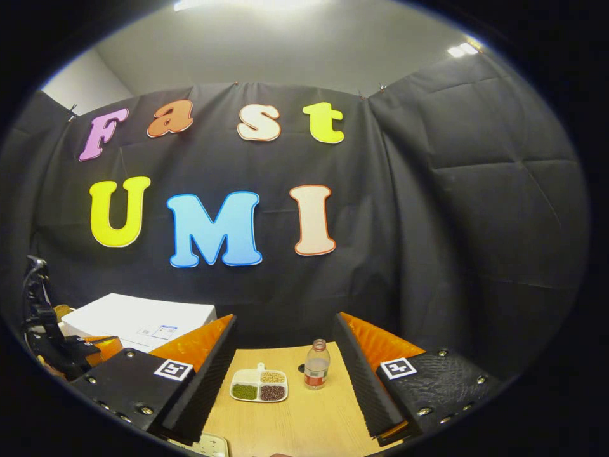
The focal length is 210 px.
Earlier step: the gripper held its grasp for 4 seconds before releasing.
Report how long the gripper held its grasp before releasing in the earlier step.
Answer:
The gripper held its grasp for 4 seconds.
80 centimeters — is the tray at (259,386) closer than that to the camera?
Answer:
Yes.
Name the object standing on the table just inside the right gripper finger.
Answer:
It is a clear bottle with a red and white label.
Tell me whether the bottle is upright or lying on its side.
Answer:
It is upright.
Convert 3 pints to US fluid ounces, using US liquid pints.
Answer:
48 US fluid ounces
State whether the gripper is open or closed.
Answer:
It is open.
